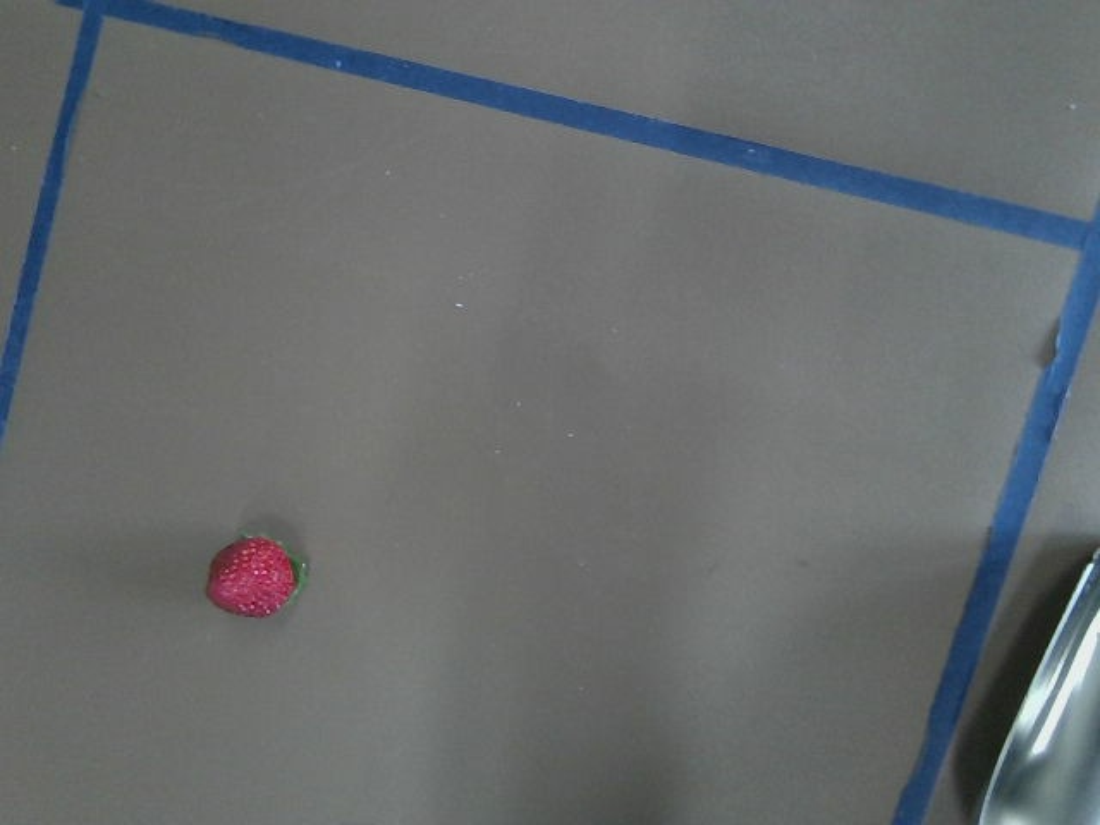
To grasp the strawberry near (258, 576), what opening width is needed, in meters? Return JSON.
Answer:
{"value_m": 0.032}
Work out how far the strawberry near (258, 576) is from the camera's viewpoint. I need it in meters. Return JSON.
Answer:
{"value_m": 0.302}
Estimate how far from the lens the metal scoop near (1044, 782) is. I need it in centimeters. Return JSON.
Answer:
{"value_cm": 26.2}
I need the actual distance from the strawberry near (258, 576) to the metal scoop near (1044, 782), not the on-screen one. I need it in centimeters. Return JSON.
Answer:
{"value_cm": 28.4}
